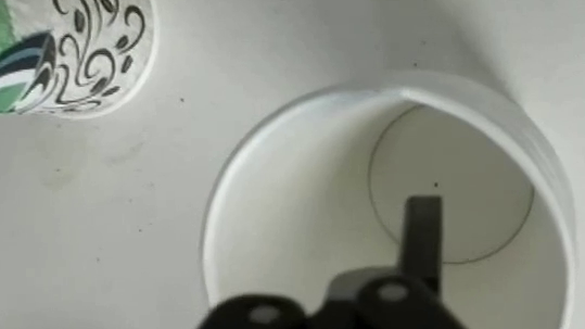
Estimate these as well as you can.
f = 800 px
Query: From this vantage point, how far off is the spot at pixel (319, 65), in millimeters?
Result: Around 340 mm.
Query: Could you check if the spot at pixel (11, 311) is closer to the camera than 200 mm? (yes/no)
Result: no
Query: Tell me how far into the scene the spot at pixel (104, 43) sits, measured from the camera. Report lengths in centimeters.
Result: The spot at pixel (104, 43) sits about 33.5 cm away.
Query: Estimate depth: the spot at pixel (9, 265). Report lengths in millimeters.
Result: It's about 411 mm away.
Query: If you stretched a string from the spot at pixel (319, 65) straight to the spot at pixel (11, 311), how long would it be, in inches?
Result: That's roughly 7.8 in.
